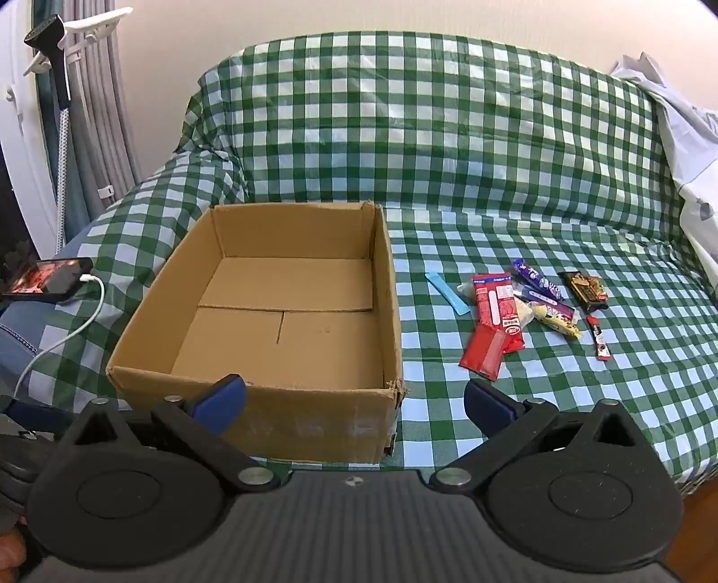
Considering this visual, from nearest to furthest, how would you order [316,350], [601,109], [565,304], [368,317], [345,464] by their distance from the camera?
[345,464] → [316,350] → [368,317] → [565,304] → [601,109]

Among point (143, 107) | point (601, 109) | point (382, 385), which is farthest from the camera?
point (143, 107)

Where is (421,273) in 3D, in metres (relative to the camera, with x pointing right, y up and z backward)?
(0.117, 0.047, -0.587)

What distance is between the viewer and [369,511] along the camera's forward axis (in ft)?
0.157

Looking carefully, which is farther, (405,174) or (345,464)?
(405,174)

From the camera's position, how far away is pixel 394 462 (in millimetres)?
328

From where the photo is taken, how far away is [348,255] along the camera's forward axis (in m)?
0.568

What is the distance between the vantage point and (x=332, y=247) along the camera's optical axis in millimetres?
559

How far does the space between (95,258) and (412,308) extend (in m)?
0.483

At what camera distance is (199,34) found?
0.655m

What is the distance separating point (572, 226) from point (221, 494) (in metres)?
0.892

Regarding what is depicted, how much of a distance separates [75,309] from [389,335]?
1.214 ft

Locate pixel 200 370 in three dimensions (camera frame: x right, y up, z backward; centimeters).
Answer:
(-19.6, -8.9, -38.5)

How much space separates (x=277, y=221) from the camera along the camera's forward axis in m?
0.529

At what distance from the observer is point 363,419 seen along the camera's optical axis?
0.275m

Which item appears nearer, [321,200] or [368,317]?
[368,317]

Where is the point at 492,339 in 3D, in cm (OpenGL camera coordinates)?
(19.3, -5.6, -44.6)

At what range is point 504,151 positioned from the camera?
0.658m

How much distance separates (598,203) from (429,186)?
462mm

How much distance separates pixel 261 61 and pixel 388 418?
76.7 cm

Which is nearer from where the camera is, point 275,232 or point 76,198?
point 275,232

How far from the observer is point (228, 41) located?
678mm

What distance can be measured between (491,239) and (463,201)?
125 millimetres
